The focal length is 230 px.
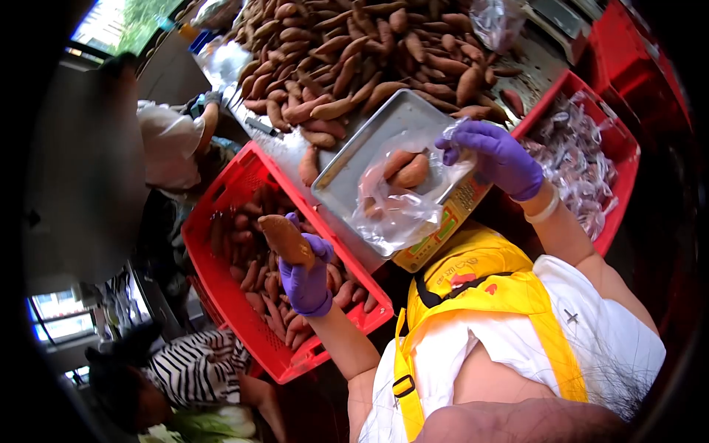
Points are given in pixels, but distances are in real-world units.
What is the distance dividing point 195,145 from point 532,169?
80.8 cm

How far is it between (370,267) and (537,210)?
445 millimetres

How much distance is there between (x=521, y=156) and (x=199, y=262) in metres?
0.880

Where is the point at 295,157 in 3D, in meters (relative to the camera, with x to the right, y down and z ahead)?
(-0.220, -0.198, 0.653)

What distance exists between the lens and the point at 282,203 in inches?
29.85

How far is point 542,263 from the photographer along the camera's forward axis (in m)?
0.244

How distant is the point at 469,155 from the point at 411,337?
0.799ft

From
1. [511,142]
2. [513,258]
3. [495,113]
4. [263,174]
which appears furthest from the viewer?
[263,174]

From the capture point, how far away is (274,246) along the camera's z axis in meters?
0.249

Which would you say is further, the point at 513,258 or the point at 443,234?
the point at 443,234

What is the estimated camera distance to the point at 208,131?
569mm

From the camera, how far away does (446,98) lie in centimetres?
54.6

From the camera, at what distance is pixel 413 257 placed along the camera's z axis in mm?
533

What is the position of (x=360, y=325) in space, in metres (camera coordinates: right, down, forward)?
(-0.014, 0.255, 0.521)

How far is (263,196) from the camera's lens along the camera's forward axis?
74.3 centimetres

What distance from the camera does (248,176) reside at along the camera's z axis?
2.266ft

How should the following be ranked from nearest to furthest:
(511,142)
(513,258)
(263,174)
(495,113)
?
(511,142) → (513,258) → (495,113) → (263,174)

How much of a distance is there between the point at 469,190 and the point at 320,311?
0.429m

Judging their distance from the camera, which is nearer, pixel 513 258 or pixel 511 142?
pixel 511 142

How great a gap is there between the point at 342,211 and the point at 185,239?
591 millimetres

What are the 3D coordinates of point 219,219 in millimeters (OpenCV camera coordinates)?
(-508, -7, 667)

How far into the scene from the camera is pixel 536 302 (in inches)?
6.81

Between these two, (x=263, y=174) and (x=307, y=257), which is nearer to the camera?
(x=307, y=257)
